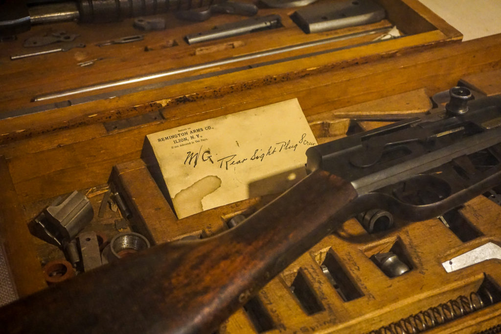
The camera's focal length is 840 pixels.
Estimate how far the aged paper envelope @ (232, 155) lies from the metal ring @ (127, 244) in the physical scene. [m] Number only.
0.147
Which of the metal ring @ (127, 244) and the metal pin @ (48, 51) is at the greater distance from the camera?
metal pin
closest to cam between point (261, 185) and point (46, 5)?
point (261, 185)
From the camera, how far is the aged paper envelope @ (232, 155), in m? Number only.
0.869
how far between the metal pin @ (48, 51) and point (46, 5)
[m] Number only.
0.072
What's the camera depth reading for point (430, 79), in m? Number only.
0.980
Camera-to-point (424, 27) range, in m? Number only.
1.029
